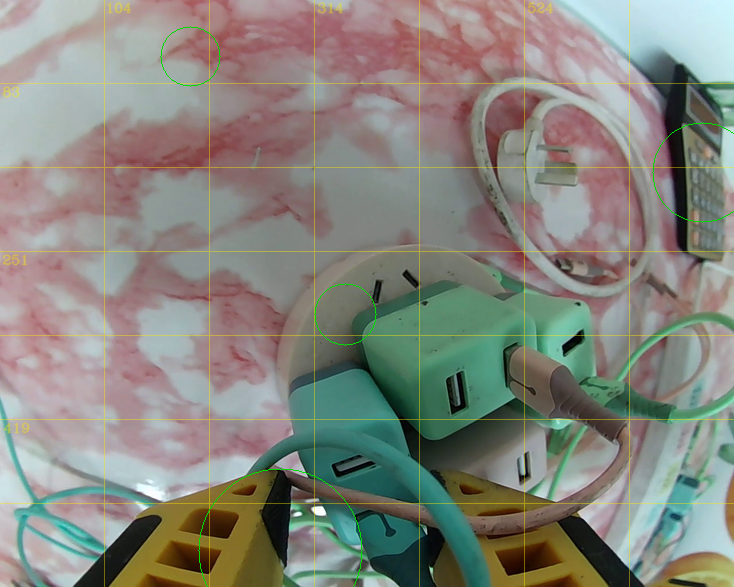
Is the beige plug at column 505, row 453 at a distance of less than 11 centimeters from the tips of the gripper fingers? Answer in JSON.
{"answer": true}
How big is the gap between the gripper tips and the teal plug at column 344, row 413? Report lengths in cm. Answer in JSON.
{"answer_cm": 1.7}
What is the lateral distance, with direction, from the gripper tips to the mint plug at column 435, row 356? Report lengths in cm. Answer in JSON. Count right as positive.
{"right_cm": 2.6}
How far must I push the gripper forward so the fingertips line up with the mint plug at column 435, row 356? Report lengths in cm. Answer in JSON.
{"answer_cm": 1.6}
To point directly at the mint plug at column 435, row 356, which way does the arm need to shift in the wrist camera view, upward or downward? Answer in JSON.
{"answer": "up"}
